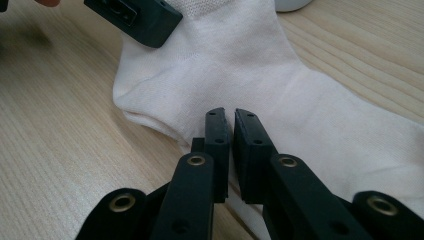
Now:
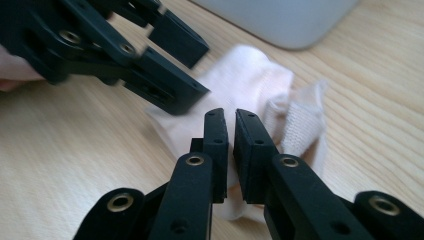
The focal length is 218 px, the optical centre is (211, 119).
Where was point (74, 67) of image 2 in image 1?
moved
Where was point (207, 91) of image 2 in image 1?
moved
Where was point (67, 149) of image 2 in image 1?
[27, 121]
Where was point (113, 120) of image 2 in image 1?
[81, 89]
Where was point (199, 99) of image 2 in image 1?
moved
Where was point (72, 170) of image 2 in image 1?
[31, 143]
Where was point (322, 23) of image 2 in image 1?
out of view
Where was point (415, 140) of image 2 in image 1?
[417, 101]
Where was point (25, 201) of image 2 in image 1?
out of view
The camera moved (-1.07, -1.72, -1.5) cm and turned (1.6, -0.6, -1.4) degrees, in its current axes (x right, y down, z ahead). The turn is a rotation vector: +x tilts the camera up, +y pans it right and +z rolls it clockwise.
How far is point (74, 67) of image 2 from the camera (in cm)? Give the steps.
In image 1: it moved, so can't triangulate
Depth ≈ 8.1 cm
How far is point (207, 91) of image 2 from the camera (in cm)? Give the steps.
In image 1: it moved, so can't triangulate
Depth ≈ 11.1 cm
